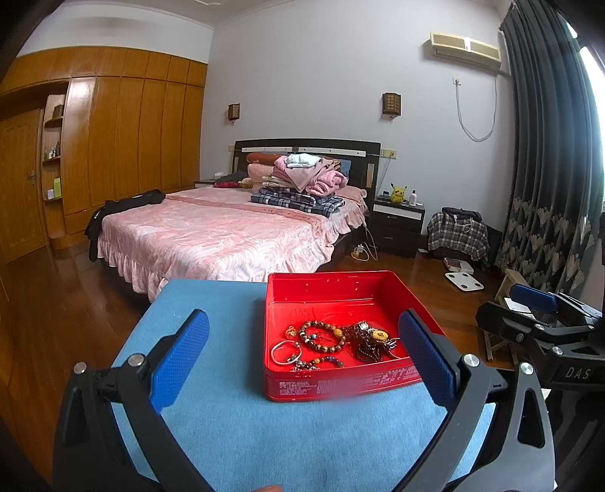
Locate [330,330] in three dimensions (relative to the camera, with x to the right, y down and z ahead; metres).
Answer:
(0.043, 0.135, 0.365)

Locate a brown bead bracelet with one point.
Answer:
(321, 335)

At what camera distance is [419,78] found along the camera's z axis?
66.92 inches

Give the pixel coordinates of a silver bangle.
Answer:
(286, 347)

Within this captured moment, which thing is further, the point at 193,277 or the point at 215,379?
the point at 193,277

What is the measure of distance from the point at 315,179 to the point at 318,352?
118.4cm

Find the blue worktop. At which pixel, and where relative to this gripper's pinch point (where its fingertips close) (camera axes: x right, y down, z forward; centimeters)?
[235, 424], offset (-7.9, 16.6, 7.0)

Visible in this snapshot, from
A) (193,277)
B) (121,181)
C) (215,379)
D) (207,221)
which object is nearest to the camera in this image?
(215,379)

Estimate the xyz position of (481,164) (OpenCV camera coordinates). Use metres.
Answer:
(1.778, -0.845, 1.709)

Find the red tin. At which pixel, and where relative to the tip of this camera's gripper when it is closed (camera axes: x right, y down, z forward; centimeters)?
(340,303), offset (7.3, 7.4, 31.9)

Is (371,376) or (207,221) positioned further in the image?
(207,221)

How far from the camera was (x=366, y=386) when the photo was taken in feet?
0.789

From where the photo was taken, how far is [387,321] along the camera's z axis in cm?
39.8

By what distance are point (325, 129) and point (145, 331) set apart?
100.77 inches

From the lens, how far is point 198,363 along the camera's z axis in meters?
0.281

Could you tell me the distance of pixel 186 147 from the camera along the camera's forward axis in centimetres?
301.9

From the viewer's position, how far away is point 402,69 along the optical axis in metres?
1.738

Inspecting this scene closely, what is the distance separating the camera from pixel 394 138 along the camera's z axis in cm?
206.6

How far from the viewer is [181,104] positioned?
103.46 inches

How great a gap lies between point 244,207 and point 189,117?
2639mm

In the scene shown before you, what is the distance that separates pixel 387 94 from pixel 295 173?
4.937ft
